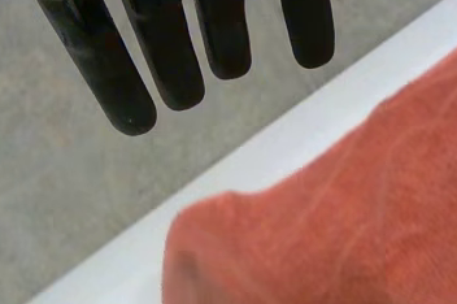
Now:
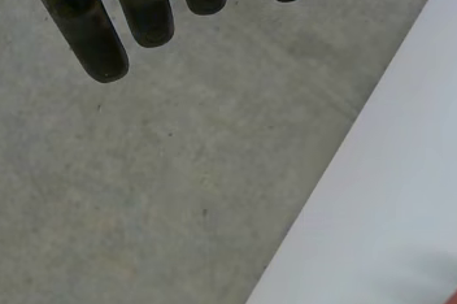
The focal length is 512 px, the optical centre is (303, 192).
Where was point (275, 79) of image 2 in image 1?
[257, 30]
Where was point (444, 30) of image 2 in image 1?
[412, 49]
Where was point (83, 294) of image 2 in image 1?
[15, 142]
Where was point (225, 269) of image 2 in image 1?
[148, 173]
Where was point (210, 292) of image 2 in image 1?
[128, 187]
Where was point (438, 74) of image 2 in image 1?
[388, 83]
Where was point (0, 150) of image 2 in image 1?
out of view
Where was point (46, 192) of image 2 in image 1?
[15, 41]
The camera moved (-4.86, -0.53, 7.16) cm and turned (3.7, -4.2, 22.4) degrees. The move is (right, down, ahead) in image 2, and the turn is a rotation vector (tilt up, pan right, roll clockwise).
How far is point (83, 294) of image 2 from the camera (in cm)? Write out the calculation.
Match in image 1: (15, 142)
Lens distortion: small
With the camera's turn undone = (15, 142) rotated by (-3.7, 4.2, -22.4) degrees = (70, 278)
Parallax in y = 278 - 294 = -16 px
Pixels from centre = 278 - 192 = 86 px
Depth = (focal length * move down - pixels from centre * move ahead) / parallax = (512 * (-0.53) - 86 * 7.16) / (-16) = (-271.36 - 615.76) / (-16) = -887.12 / (-16) = 55.4 cm
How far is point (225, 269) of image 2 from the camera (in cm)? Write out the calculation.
Match in image 1: (148, 173)
Lens distortion: small
With the camera's turn undone = (148, 173) rotated by (-3.7, 4.2, -22.4) degrees = (197, 258)
Parallax in x = 197 - 225 = -28 px
Pixels from centre = 197 - 303 = -106 px
Depth = (focal length * move right - pixels from centre * move ahead) / parallax = (512 * (-4.86) - (-106) * 7.16) / (-28) = (-2488.32 - (-758.96)) / (-28) = -1729.36 / (-28) = 61.8 cm
